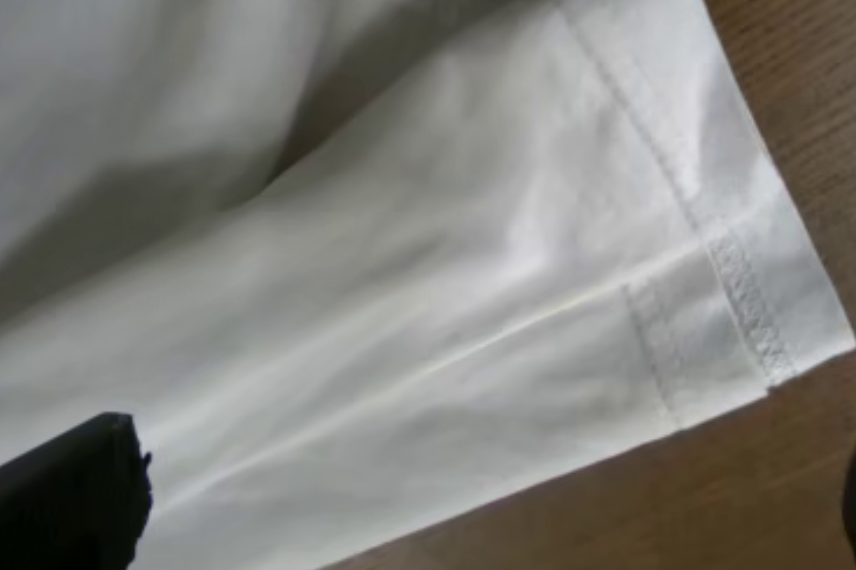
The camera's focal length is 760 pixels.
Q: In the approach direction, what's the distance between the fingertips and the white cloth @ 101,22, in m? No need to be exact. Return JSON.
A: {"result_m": 0.09}
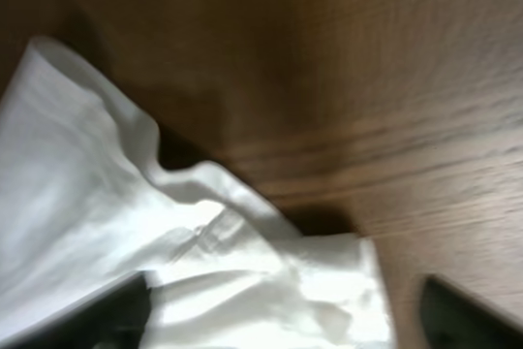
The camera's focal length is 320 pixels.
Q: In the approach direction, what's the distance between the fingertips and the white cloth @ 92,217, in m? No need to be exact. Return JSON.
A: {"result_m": 0.05}
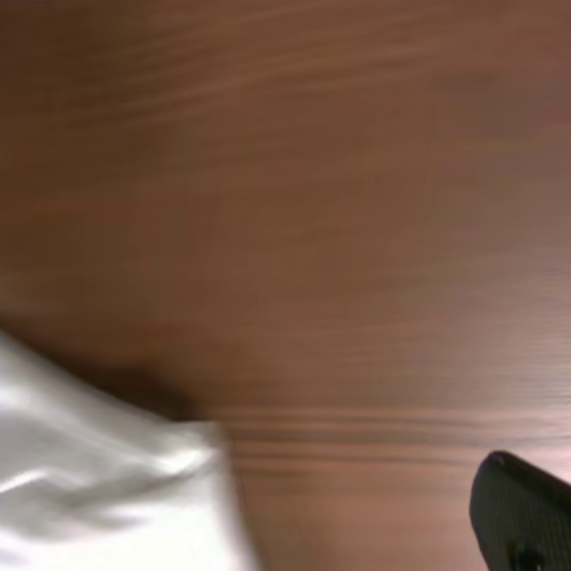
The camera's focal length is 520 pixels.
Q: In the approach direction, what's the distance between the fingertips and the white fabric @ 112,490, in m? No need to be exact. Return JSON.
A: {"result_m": 0.14}
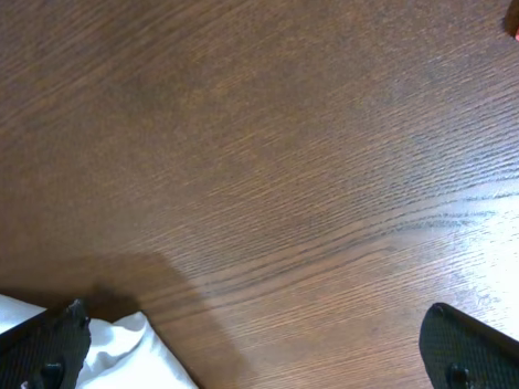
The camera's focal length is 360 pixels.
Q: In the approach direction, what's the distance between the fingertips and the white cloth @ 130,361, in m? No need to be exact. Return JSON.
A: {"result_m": 0.12}
